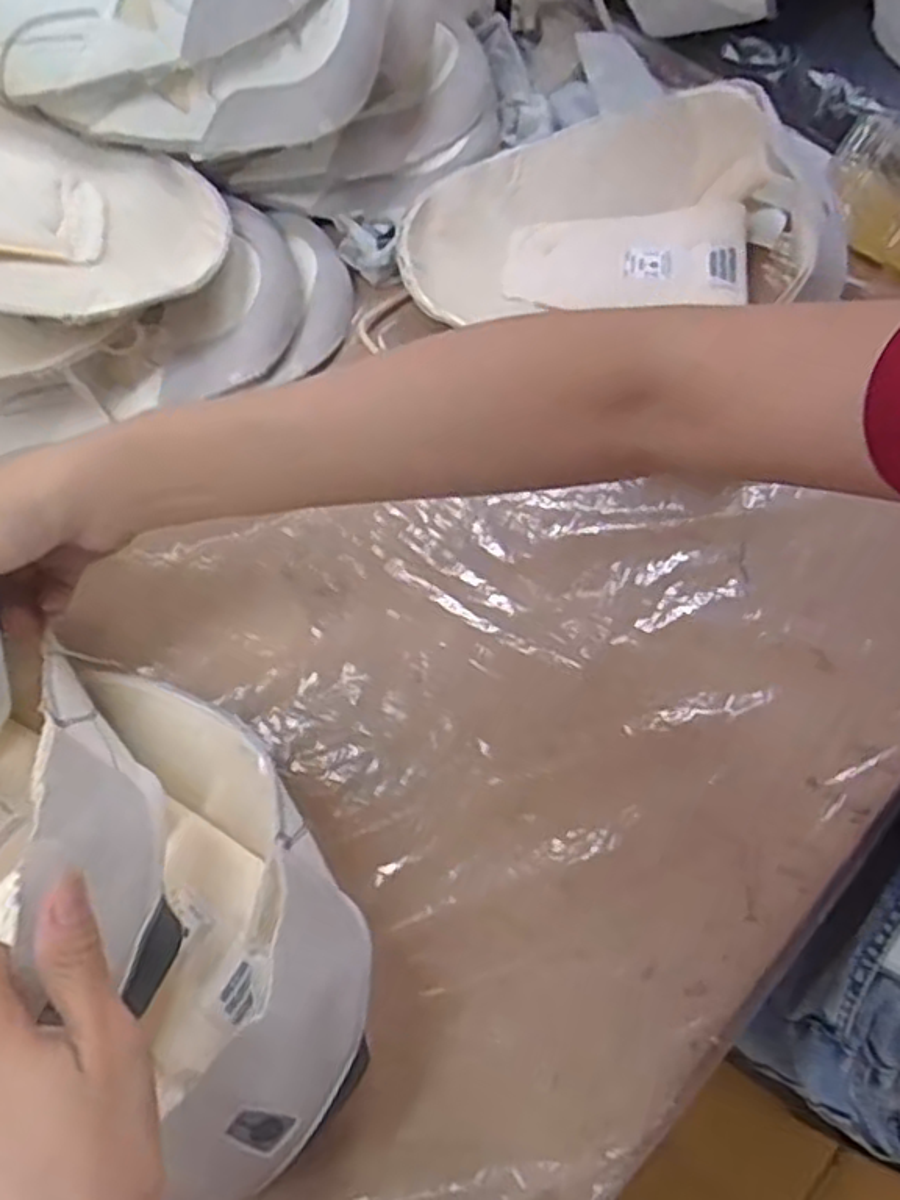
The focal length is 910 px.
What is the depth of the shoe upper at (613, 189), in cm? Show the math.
Opposite edges: (399, 233), (836, 200)
True span ~ 25.0 cm
Span in pixels = sqrt((836 - 399)**2 + (233 - 200)**2) = 438 px
Distance from the camera = focal length * true span / span in pixels = 910 * 25.0 / 438 = 51.9 cm
